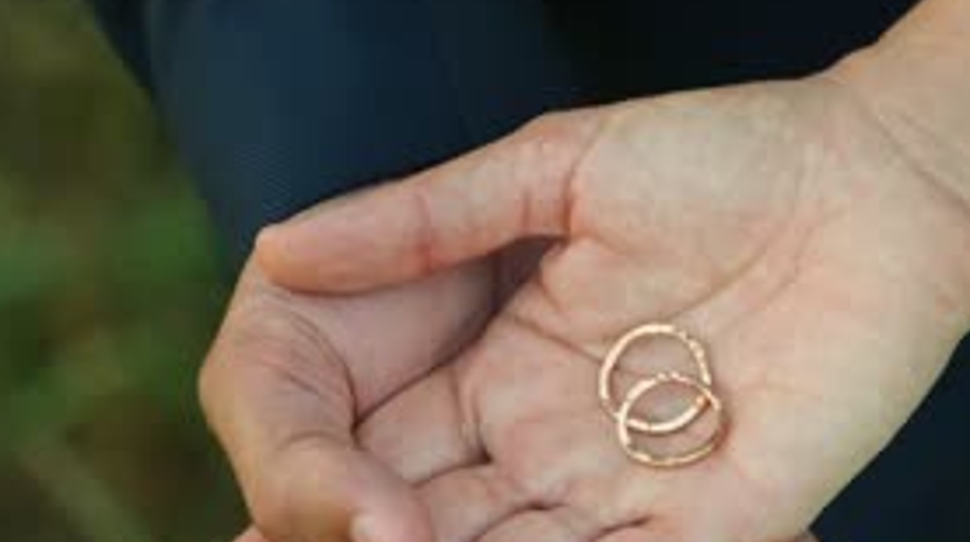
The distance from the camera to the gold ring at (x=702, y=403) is sixty-one centimetres.
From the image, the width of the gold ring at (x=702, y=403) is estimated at two centimetres.
